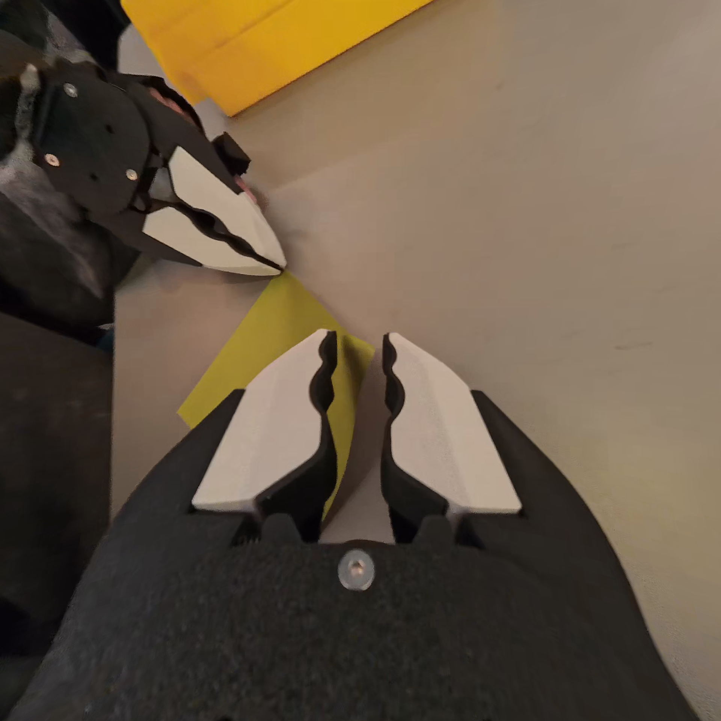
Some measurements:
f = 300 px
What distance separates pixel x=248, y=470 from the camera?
0.069 m

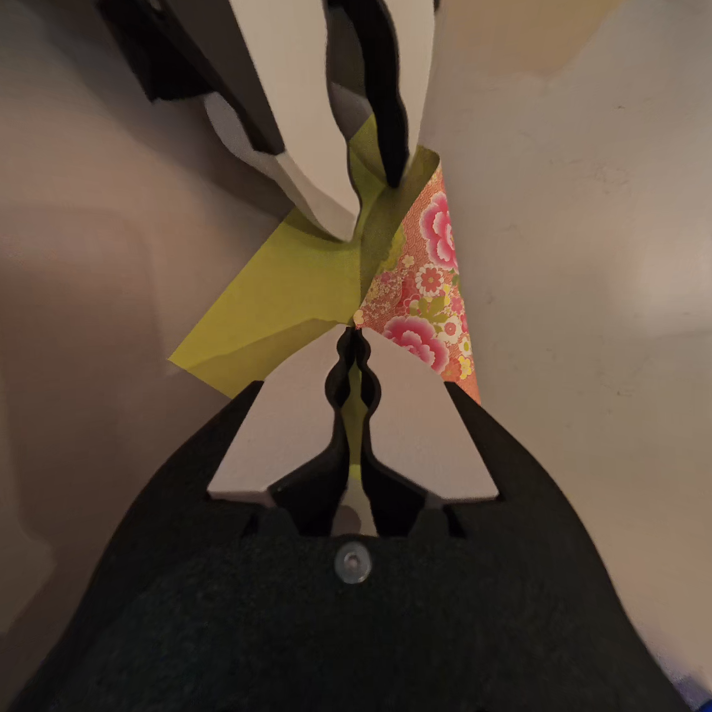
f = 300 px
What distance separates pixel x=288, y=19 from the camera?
0.074 m

